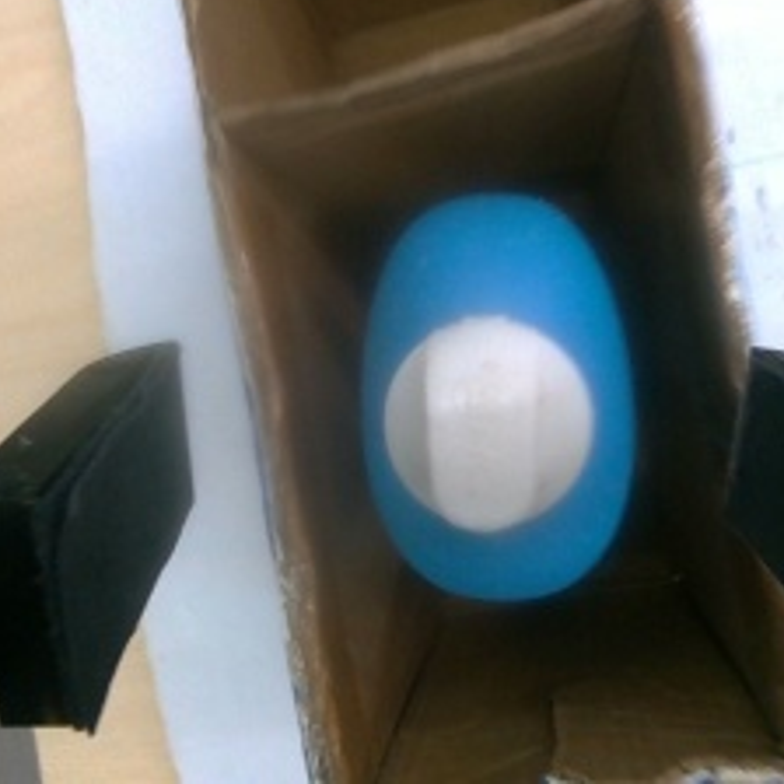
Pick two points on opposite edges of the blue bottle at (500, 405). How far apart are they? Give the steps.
True size ≈ 8.2 cm
Endpoints: (500, 194), (500, 600)
Apparent size = 600 - 194 = 406 px
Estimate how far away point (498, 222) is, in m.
0.153
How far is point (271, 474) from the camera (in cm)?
15.8
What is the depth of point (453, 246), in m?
0.150
